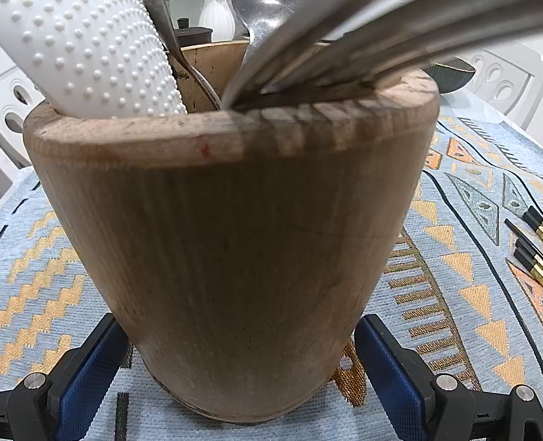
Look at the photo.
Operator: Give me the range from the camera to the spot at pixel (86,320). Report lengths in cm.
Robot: 14.0 cm
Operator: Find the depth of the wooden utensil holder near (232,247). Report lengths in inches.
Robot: 1.8 in
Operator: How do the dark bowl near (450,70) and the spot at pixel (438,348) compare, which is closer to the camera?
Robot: The spot at pixel (438,348)
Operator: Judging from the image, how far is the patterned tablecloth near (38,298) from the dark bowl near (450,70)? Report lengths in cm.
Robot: 57.2 cm
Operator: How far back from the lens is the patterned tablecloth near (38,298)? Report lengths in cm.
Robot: 14.6 cm
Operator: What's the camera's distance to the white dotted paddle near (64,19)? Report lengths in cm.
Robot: 3.9 cm
